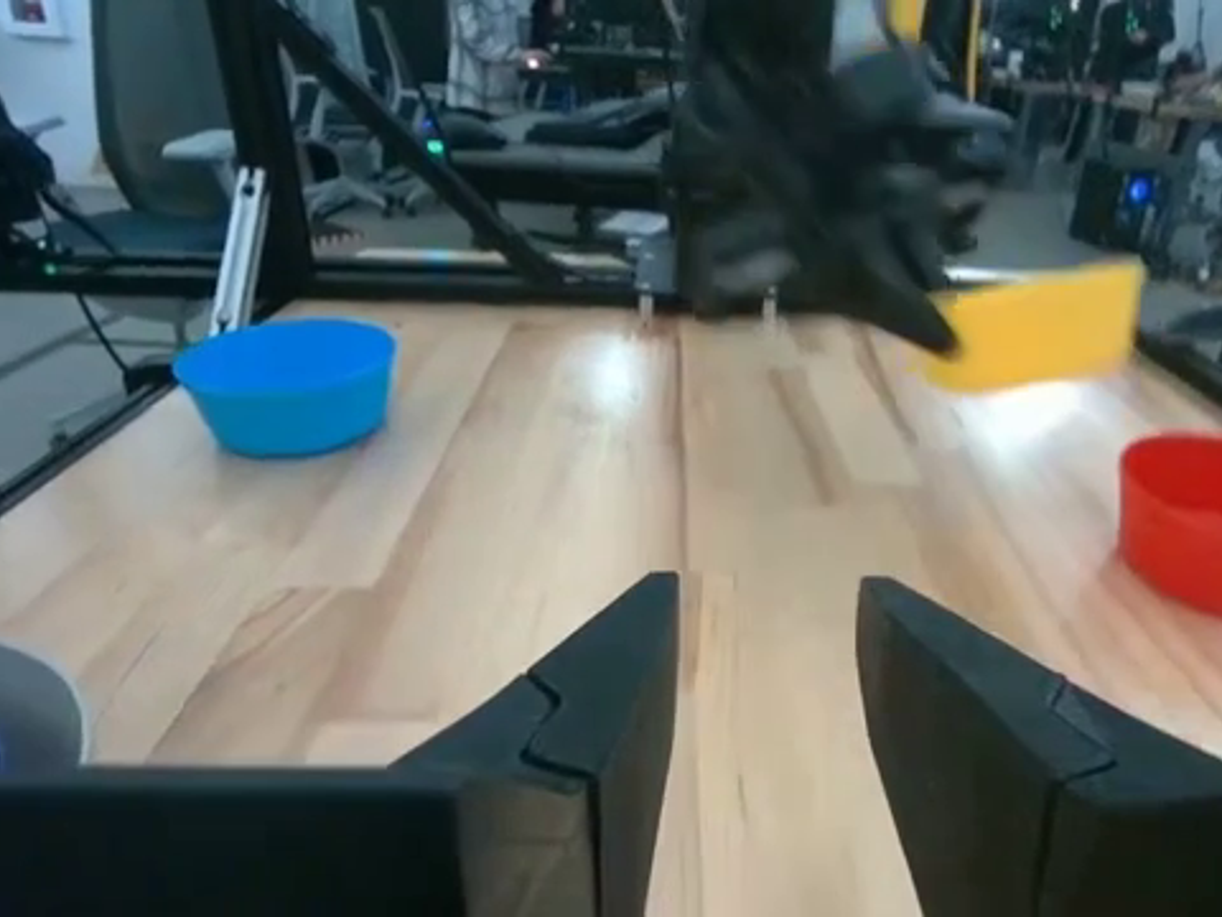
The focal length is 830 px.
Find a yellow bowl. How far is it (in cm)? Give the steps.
Pixel: (1045, 327)
Edges: (1027, 278), (1044, 379)
Apparent span = √((1044 - 1027)² + (379 - 278)²) = 102 px
True span ≈ 4.9 cm
Depth = focal length × true span / apparent span = 830 × 4.9 / 102 = 39.9 cm
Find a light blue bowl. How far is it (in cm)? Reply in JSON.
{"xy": [296, 398], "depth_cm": 44.5}
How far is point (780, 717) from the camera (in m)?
0.307
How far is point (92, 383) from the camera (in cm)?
259.6
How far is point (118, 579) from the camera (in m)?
0.360
